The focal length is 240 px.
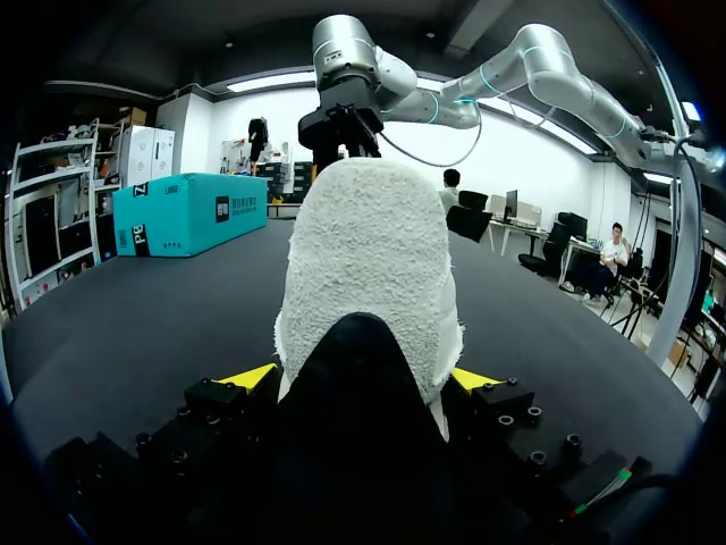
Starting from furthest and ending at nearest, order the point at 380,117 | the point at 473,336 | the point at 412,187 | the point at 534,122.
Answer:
the point at 534,122 → the point at 380,117 → the point at 473,336 → the point at 412,187

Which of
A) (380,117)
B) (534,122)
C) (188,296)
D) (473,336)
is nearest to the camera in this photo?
(473,336)

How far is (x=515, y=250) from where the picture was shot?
10.017 feet

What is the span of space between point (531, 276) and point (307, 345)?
0.49 meters

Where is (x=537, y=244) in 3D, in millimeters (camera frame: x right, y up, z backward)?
(2662, 513, -2875)

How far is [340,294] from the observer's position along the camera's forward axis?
7.4 centimetres

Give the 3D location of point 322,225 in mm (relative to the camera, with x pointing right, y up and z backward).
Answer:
(-12, 17, -74)

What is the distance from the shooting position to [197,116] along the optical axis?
2.30 meters

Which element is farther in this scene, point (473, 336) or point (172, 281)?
point (172, 281)

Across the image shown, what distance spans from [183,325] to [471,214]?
209.3cm

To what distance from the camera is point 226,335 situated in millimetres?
170

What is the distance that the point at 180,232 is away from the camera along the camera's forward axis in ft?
1.13

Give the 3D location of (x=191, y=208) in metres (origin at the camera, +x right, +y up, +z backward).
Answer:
(-0.305, 0.127, -0.339)

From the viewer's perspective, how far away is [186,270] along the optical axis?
29.8cm

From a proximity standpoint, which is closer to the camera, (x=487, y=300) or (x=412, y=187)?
(x=412, y=187)

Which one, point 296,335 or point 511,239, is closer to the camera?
point 296,335

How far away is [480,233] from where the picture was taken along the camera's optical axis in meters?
1.98

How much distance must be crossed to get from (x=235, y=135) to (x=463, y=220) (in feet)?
10.89

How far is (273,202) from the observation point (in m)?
2.61

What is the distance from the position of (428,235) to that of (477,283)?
12.06 inches

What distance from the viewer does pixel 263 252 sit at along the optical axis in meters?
0.42
